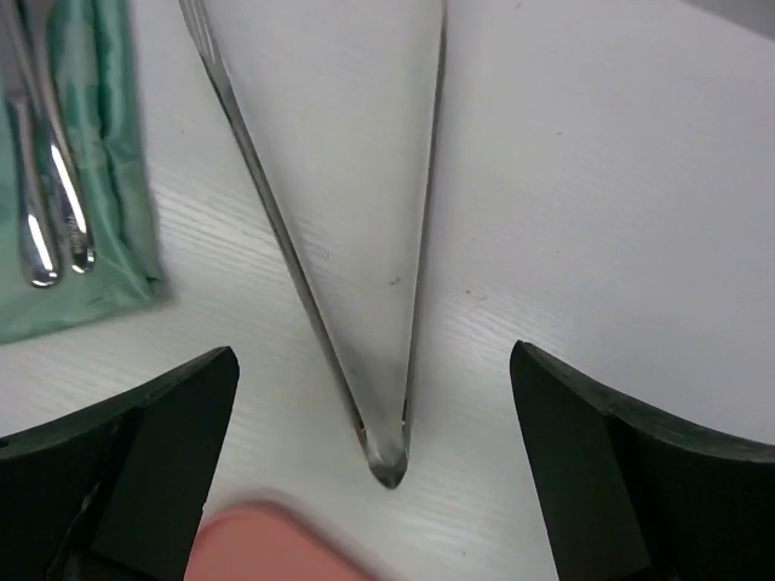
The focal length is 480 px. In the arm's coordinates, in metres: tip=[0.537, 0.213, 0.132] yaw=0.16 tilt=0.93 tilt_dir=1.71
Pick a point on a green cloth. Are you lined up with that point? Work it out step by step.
Green cloth: at (90, 42)
Spot straight below the gripper: (373, 342)
Gap right in the picture ≈ -0.130 m
Gap up in the picture ≈ 0.140 m
Picture right, in the arm's axes = (cos(yaw), sin(yaw)) = (cos(0.16), sin(0.16)) = (0.987, 0.159)
Picture up, in the arm's axes = (-sin(yaw), cos(yaw)) = (-0.159, 0.987)
Move = gap right * picture right + gap up * picture up = -0.130 * (0.987, 0.159) + 0.140 * (-0.159, 0.987) = (-0.151, 0.118) m
Goal = tip + move = (0.537, 0.213) + (-0.151, 0.118) = (0.386, 0.331) m
Length of the move = sqrt((-0.151)^2 + 0.118^2) = 0.192 m
Lined up (within 0.02 m)? 0.192 >= 0.02, so no
